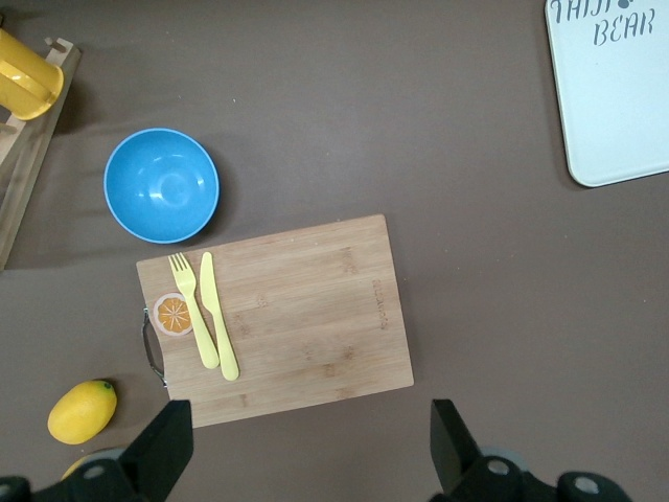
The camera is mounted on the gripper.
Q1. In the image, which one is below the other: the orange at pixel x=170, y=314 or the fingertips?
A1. The fingertips

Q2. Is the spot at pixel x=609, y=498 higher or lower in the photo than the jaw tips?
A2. Lower

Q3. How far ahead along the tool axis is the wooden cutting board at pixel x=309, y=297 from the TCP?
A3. Approximately 371 mm

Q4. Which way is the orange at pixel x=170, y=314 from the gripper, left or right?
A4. Left

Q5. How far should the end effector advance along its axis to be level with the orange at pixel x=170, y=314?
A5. Approximately 361 mm

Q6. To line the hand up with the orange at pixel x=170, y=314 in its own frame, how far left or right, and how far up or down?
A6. Left 209 mm / down 46 mm

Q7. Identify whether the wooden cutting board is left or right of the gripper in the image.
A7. Left

